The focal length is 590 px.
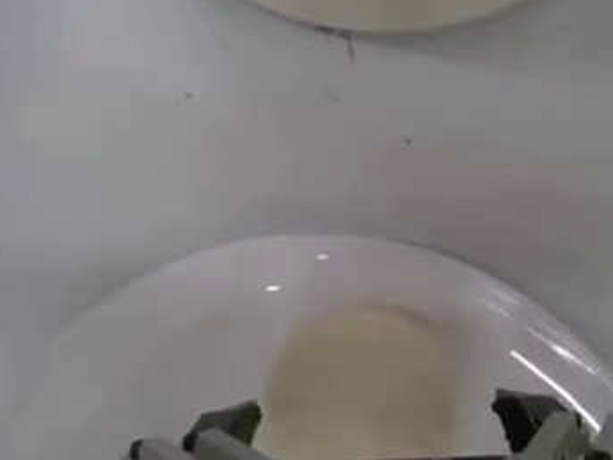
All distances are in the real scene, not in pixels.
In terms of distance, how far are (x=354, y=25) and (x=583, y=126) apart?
12.6cm

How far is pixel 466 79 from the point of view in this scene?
298 mm

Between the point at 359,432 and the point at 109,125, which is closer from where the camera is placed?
the point at 359,432

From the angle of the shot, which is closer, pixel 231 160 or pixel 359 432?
pixel 359 432

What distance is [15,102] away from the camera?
0.983ft

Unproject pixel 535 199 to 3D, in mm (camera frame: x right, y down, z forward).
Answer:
(113, -15, 283)

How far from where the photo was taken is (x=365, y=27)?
0.298m

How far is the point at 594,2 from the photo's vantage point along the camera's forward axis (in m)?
0.307

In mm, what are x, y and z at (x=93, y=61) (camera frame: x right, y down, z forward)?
(-105, -83, 304)

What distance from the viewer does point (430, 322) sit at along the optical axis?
0.258 metres

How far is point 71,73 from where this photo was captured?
0.302 meters

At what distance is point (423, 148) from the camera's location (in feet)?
0.952

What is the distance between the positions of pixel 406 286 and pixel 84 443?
0.511ft

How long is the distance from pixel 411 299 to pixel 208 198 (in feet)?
0.353

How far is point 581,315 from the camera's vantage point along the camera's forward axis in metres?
0.268

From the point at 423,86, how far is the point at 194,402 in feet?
0.618

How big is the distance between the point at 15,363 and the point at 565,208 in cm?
26.9

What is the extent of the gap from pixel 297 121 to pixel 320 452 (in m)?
0.157

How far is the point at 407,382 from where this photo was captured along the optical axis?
9.92 inches

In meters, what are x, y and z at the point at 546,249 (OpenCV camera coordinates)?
(0.117, 0.010, 0.276)

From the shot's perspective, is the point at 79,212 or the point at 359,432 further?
the point at 79,212
